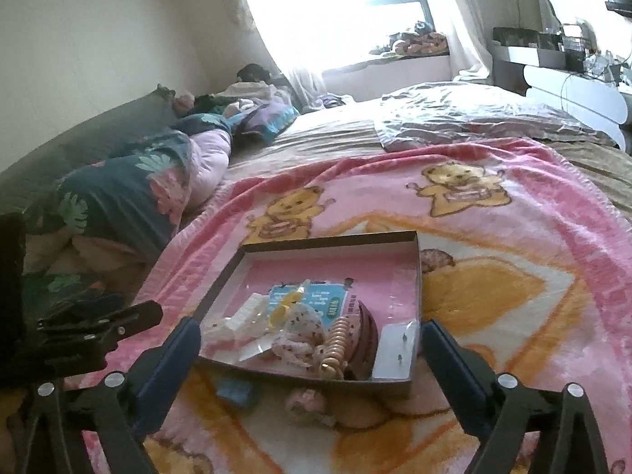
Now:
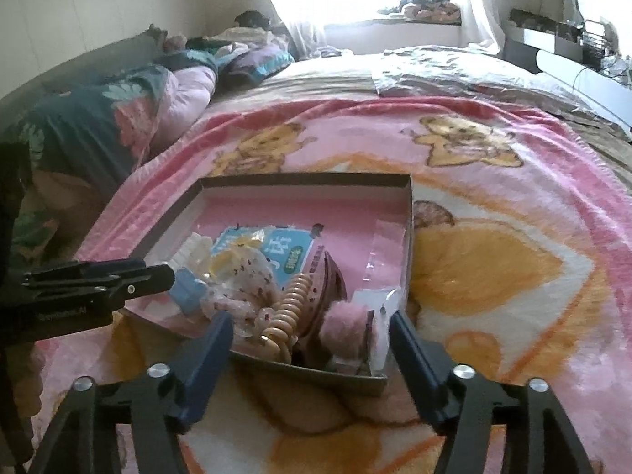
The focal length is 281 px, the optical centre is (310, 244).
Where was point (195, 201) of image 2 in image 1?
[241, 265]
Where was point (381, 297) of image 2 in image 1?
[402, 328]
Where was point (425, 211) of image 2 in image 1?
[431, 257]
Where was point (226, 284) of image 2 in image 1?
[287, 331]
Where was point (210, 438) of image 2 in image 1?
[287, 445]
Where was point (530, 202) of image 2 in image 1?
[518, 235]
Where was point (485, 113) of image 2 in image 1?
[478, 154]
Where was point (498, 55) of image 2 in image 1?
[488, 79]
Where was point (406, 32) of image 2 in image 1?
[399, 69]
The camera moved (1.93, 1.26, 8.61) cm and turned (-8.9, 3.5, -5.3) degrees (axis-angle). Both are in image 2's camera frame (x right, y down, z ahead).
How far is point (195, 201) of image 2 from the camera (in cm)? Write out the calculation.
Same point in image 1: (241, 265)
Lens distortion: too large to triangulate
Estimated depth ≈ 38.8 cm
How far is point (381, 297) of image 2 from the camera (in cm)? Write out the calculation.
Same point in image 1: (402, 328)
Lens distortion: too large to triangulate
Estimated depth ≈ 21.2 cm
